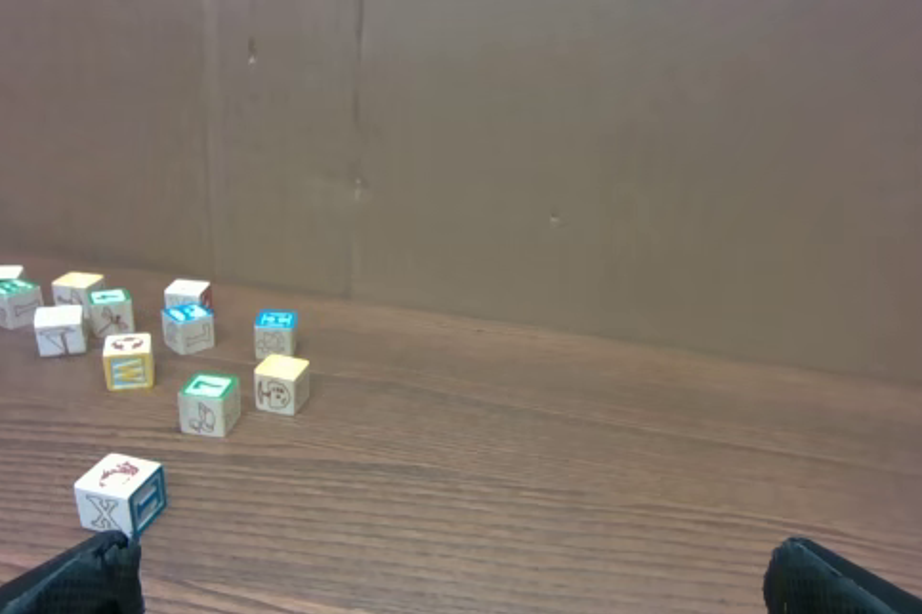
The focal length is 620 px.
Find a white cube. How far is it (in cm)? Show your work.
Position in the image: (60, 321)
Endpoints: (56, 305), (61, 355)
Size in the image = √((61 - 56)² + (355 - 305)²) = 50 px
Physical size ≈ 3.8 cm
Distance from the camera = focal length × physical size / size in the image = 620 × 3.8 / 50 = 47.1 cm
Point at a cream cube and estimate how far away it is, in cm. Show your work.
Position in the image: (279, 380)
Endpoints: (281, 355), (281, 412)
Size in the image = 412 - 355 = 57 px
Physical size ≈ 4.1 cm
Distance from the camera = focal length × physical size / size in the image = 620 × 4.1 / 57 = 44.6 cm
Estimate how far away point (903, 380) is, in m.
0.630
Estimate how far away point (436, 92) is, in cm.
55.8
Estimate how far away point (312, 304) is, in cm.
62.6
